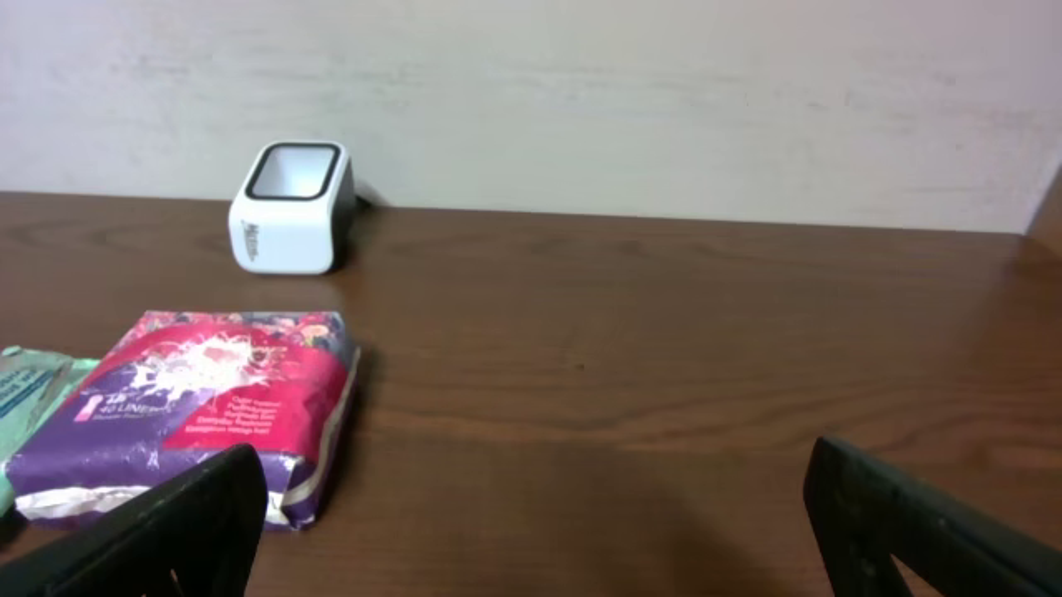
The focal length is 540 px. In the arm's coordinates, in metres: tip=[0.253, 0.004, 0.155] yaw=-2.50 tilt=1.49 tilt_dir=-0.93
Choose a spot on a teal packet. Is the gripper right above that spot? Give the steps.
Teal packet: at (42, 373)
Where the gripper would land: below the image
Offset right in the image: about -0.279 m
Offset up in the image: about 0.180 m
Image right, in the arm's axes = (cos(yaw), sin(yaw)) = (cos(-2.50), sin(-2.50)) = (-0.801, -0.598)
Image up, in the arm's axes = (-sin(yaw), cos(yaw)) = (0.598, -0.801)
Move = offset right * image right + offset up * image up = -0.279 * (-0.801, -0.598) + 0.180 * (0.598, -0.801) = (0.331, 0.023) m
Target = tip + move = (0.253, 0.004) + (0.331, 0.023) = (0.584, 0.027) m
Length of the move = sqrt(0.331^2 + 0.023^2) = 0.332 m
Lined up (within 0.02 m)? 0.332 >= 0.02, so no
